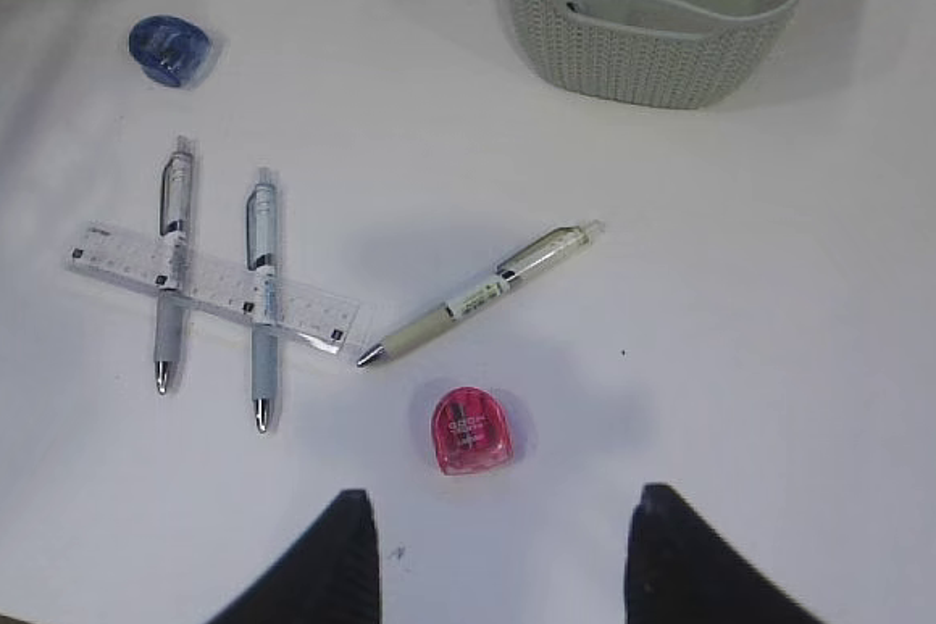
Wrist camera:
Q1. Judging by the image, how wide do you think the pink sharpener is? Report lengths in meters.
A1. 0.039

Q2. From this vantage point, how far off is the pink sharpener? Report lengths in meters.
A2. 0.378

